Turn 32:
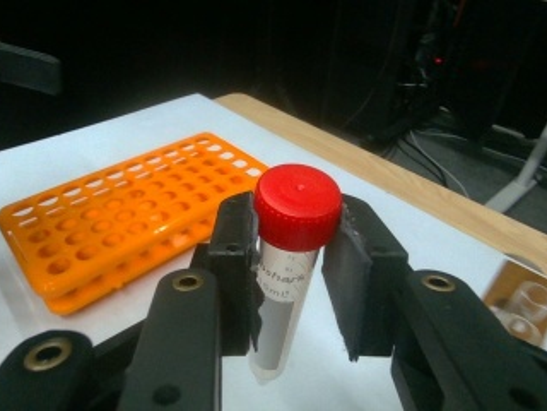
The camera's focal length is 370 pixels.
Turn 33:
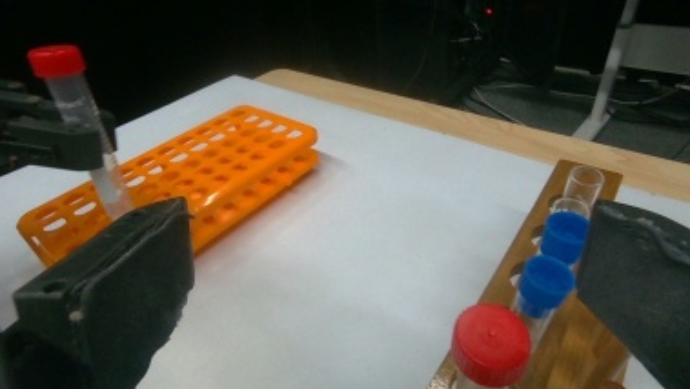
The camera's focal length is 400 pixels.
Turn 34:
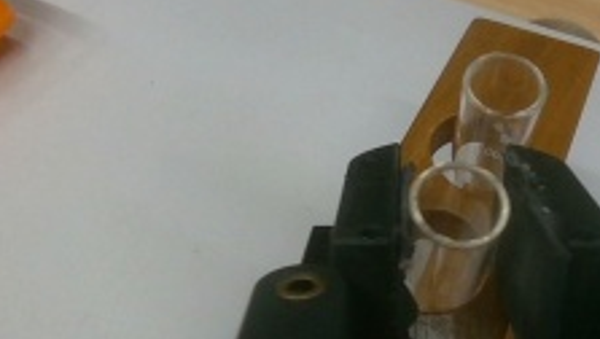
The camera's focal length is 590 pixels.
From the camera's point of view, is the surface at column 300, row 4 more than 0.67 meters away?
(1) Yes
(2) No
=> 2
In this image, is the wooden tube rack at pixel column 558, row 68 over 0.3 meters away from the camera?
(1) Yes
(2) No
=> 2
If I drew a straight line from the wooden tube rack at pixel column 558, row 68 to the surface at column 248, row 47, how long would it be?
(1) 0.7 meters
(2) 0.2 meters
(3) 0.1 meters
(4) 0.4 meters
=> 2
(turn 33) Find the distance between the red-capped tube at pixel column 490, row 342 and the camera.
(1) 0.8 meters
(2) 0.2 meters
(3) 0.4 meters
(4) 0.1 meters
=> 4
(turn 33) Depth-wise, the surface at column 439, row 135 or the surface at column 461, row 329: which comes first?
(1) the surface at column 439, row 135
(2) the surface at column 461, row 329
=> 2
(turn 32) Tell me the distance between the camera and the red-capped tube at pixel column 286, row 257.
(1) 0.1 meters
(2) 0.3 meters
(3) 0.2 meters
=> 1
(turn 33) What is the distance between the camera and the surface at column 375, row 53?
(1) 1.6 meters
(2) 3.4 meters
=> 1
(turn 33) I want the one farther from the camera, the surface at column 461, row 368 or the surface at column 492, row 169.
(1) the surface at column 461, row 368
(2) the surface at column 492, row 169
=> 2
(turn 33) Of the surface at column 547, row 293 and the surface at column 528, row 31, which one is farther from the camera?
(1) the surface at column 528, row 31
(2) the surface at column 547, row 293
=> 1
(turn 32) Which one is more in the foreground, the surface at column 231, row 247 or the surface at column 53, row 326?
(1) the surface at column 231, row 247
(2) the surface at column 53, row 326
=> 1
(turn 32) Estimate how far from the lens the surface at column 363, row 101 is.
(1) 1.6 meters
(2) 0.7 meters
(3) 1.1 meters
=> 1
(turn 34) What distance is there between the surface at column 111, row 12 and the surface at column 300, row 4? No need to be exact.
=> 0.1 meters
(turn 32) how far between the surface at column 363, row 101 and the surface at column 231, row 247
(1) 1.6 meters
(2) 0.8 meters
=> 1
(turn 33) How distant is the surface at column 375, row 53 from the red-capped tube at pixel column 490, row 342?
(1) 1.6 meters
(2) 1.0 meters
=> 1
